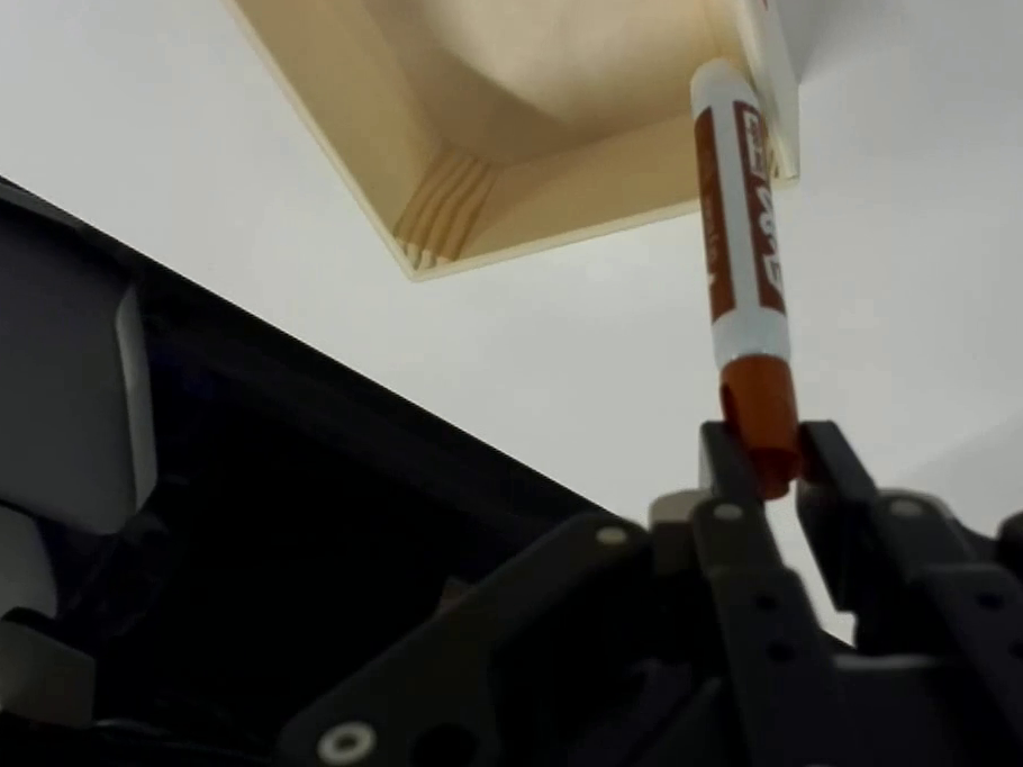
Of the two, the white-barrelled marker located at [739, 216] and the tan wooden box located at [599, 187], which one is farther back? The tan wooden box.
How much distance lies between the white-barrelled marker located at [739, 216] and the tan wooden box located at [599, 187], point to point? 3 inches.
